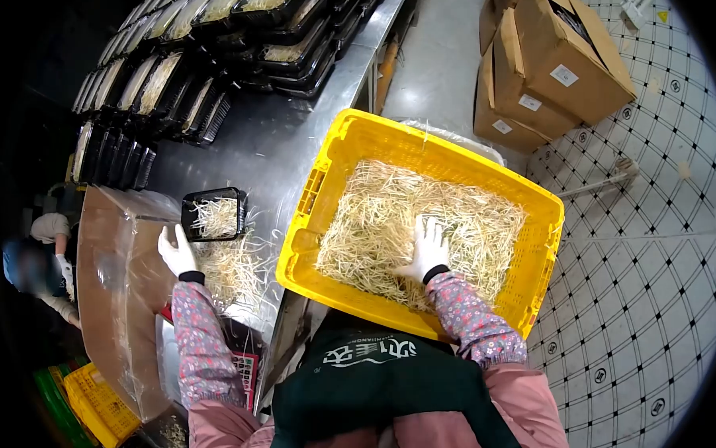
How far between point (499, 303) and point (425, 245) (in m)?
0.297

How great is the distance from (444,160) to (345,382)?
478mm

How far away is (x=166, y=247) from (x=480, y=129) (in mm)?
1603

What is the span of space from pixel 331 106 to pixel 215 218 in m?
0.408

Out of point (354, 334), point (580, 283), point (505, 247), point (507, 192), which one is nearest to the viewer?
point (354, 334)

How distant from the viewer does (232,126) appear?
0.588 metres

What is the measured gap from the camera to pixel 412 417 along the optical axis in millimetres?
189

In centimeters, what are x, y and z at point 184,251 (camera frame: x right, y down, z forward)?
(-35.2, 5.6, 40.5)

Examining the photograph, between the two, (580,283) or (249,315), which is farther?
(580,283)

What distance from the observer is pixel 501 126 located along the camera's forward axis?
3.736 feet

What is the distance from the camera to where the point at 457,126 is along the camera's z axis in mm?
1368

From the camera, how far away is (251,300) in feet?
1.782

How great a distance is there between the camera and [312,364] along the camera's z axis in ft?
0.979

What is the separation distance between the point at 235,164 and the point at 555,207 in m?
0.828

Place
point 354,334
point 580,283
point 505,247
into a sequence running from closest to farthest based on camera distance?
point 354,334, point 505,247, point 580,283

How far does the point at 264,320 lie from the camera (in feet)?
1.786

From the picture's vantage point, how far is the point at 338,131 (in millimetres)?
485

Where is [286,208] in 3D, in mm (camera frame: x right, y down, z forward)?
(-168, -37, 558)

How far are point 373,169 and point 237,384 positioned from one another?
0.650m

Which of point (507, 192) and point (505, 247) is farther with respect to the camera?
point (505, 247)

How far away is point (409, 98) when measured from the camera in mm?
1397

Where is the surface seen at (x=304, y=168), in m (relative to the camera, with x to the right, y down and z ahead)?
(-0.127, -0.130, 0.559)
